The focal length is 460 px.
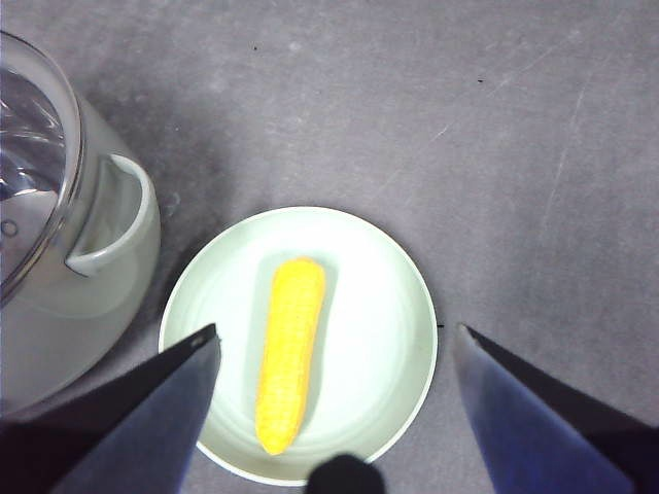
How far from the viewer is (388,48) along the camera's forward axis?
0.476 m

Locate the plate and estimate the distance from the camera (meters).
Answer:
(382, 310), 0.363 meters

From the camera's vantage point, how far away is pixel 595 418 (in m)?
0.082

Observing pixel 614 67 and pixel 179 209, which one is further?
pixel 614 67

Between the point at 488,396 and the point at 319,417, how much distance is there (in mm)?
250

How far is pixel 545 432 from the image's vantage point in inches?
3.41

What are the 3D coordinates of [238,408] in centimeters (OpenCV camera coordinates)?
(-7.2, 11.9, 33.9)

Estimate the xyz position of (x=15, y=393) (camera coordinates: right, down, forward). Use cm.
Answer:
(-20.0, 9.2, 28.9)

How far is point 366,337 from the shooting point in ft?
1.171

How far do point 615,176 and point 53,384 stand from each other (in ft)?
1.534

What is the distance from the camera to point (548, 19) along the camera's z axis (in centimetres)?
48.4

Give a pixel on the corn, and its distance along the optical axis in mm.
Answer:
(287, 351), 318 mm

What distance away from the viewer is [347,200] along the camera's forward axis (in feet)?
1.344

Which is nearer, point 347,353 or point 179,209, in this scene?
point 347,353

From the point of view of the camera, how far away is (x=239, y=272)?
0.377m

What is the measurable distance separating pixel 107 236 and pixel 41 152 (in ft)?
0.521

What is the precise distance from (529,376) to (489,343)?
0.053 feet

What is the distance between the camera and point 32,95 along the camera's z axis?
0.327m

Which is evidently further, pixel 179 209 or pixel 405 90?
pixel 405 90
